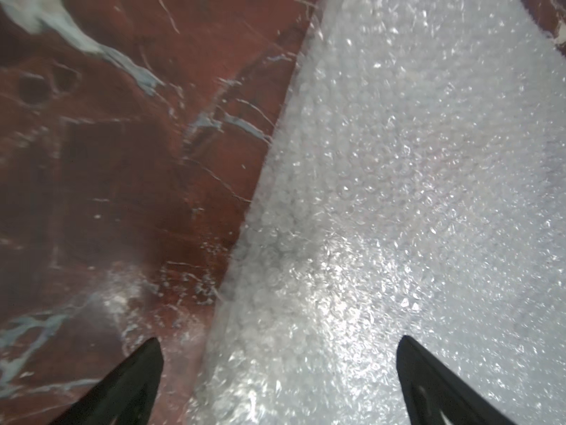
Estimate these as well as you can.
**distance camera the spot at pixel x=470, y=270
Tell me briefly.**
Roughly 177 millimetres.

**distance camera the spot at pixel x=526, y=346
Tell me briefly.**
Roughly 207 millimetres.

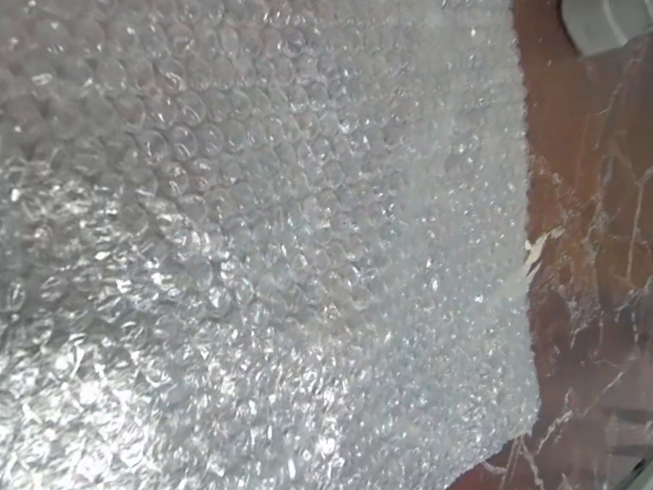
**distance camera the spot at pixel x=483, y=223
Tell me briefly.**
Roughly 323 millimetres.

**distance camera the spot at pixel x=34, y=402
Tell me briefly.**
Roughly 136 millimetres.

